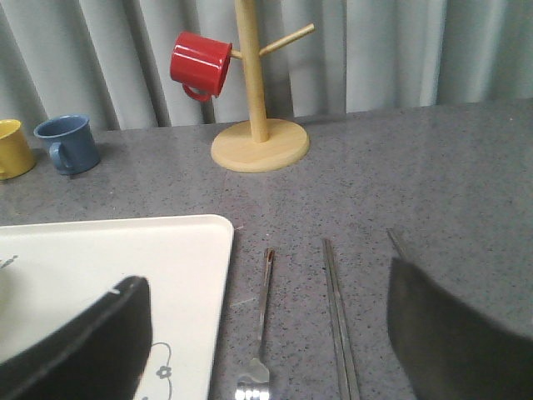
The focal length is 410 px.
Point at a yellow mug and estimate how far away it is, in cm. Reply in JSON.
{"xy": [17, 160], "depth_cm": 61.7}
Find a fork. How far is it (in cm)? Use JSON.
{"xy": [254, 379], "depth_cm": 31.8}
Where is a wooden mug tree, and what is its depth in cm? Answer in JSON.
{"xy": [261, 143], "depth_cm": 60.8}
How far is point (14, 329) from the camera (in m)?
0.374
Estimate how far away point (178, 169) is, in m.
0.592
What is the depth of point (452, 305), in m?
0.090
